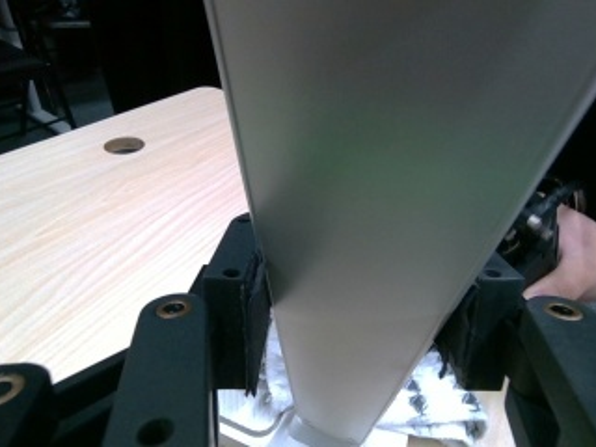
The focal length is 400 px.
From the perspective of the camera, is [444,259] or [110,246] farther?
[110,246]

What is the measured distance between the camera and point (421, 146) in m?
0.051

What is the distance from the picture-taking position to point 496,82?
4.2 centimetres

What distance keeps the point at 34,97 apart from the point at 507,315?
1907 mm

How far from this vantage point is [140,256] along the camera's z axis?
1.192 feet

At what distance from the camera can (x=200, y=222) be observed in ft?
1.341

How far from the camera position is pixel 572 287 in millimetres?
251

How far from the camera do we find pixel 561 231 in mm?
259

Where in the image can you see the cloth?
[423,412]

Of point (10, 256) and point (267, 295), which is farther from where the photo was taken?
point (10, 256)

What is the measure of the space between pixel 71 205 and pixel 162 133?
0.187m

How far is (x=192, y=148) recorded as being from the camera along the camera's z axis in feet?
1.756

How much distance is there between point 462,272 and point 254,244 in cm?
4.5

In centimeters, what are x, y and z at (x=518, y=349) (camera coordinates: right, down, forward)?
(4.1, 2.3, 7.4)

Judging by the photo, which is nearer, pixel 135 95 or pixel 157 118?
pixel 157 118

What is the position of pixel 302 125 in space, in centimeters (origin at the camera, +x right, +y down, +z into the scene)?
(0.1, -1.3, 5.4)

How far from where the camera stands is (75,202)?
0.418 meters

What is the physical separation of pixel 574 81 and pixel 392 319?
57 mm
